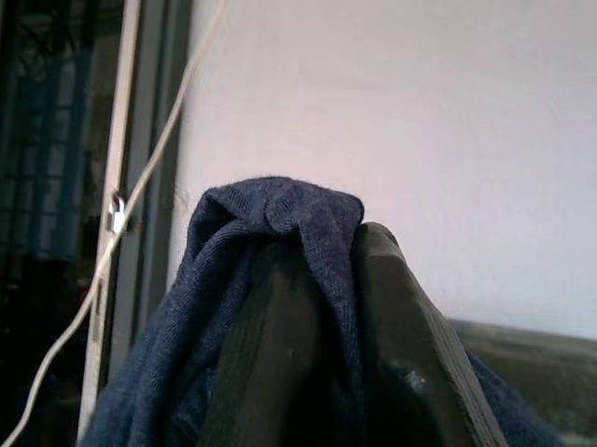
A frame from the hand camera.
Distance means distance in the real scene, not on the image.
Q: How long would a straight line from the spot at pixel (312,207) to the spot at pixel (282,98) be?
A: ~56.0 cm
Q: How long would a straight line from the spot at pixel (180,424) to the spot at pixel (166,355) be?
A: ~1.5 cm
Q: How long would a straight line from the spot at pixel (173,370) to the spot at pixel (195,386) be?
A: ~0.7 cm
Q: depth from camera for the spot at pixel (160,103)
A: ~65.3 cm
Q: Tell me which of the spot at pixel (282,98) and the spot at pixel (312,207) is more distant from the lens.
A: The spot at pixel (282,98)
